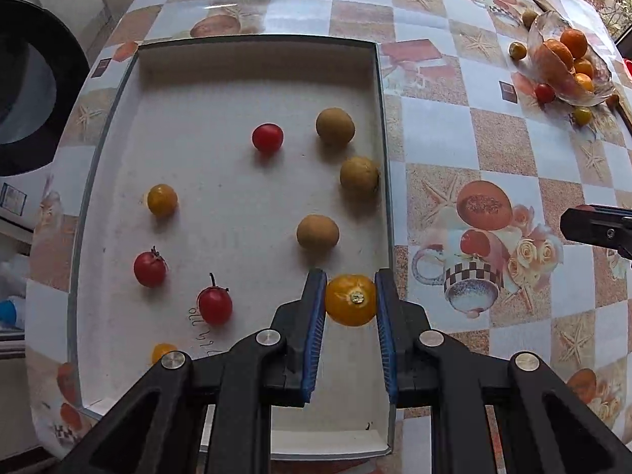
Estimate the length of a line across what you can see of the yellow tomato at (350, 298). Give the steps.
Actual size ≈ 1.9 cm
Edges: (350, 274), (350, 326)
Size in pixels = 326 - 274 = 52 px
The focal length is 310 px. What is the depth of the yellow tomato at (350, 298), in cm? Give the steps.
Distance from the camera = focal length · actual size / size in pixels = 310 · 1.9 / 52 = 11.3 cm
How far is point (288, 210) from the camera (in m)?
0.206
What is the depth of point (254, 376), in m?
0.063
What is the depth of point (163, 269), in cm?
16.9
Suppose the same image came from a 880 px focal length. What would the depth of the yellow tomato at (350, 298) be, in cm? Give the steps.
Distance from the camera = focal length · actual size / size in pixels = 880 · 1.9 / 52 = 32.2 cm
